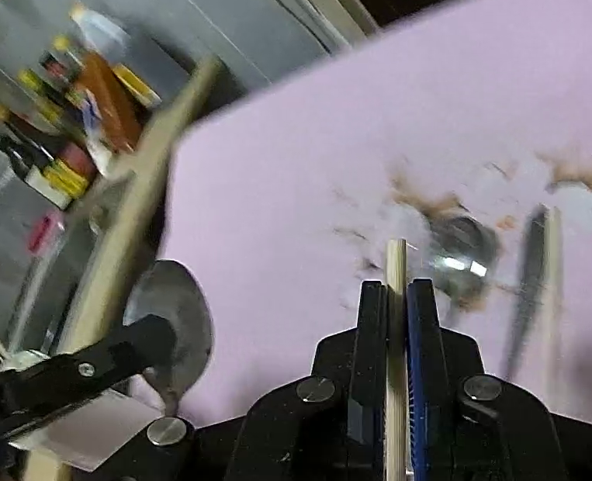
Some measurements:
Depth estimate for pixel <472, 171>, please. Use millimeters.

289 millimeters.

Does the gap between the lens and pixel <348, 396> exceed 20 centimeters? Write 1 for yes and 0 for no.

0

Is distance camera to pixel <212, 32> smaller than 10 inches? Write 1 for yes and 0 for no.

0

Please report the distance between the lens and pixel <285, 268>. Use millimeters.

374 millimeters.

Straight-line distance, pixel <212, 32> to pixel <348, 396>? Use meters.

0.800 meters.

